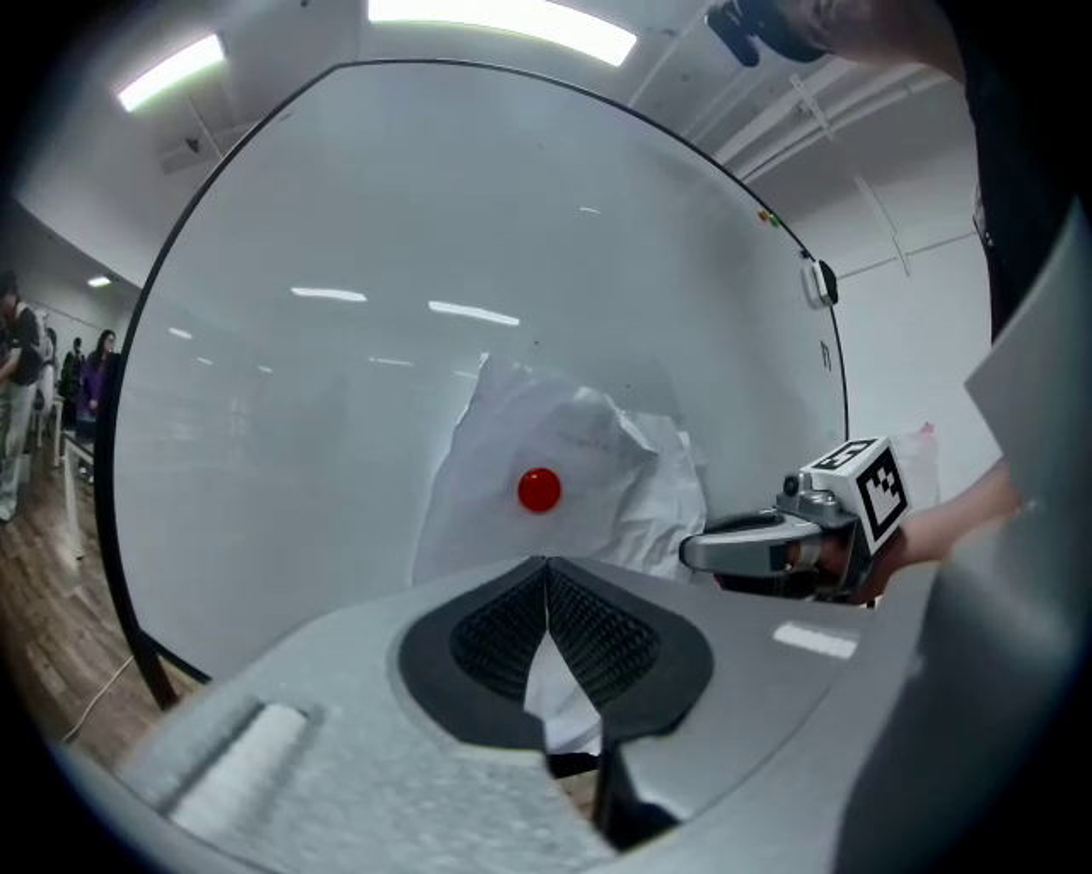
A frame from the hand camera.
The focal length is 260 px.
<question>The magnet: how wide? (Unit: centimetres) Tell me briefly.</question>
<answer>The estimated width of the magnet is 3.0 cm.</answer>
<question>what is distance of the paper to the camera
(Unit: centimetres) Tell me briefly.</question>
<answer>The camera sees the paper at a depth of 18.8 cm.</answer>
